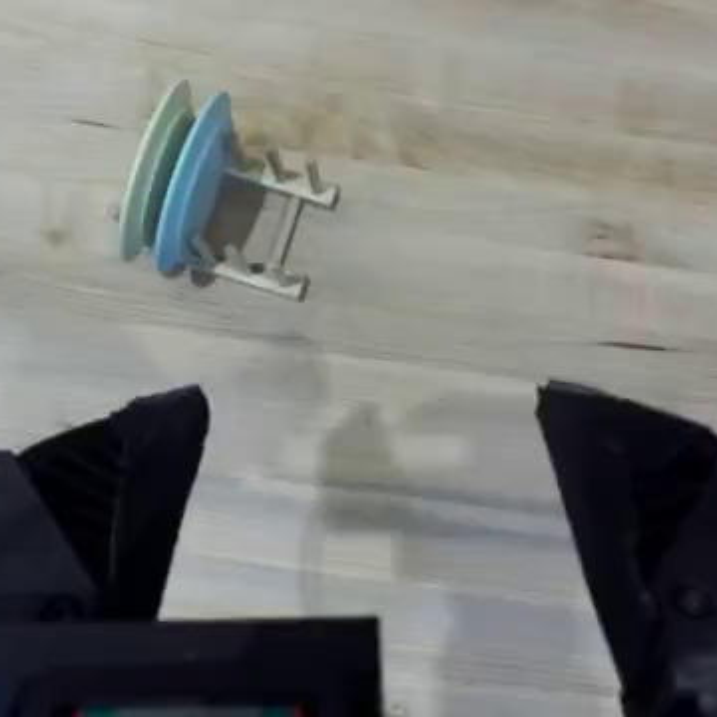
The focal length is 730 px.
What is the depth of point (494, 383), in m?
0.495
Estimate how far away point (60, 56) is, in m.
0.517
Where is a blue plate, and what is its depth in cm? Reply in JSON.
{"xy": [202, 162], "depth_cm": 39.9}
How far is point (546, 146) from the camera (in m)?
0.513
